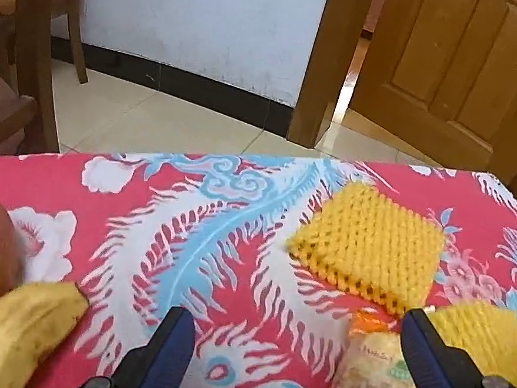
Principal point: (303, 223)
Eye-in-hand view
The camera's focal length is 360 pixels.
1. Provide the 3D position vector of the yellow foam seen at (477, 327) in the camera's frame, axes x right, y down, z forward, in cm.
(8.6, 5.3, 15.6)
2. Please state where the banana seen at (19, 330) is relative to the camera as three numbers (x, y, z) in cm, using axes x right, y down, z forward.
(-11.1, 4.4, 10.6)
